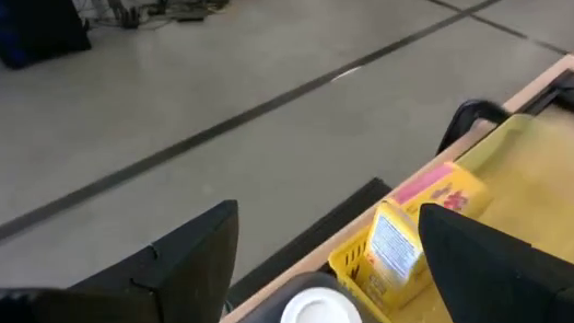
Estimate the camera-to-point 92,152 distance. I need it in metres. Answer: 1.6 m, roughly.
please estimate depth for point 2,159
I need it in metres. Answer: Roughly 1.6 m from the viewpoint.
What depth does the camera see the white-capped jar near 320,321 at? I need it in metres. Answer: It's 0.2 m away.
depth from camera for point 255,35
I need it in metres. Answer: Estimated at 2.4 m.
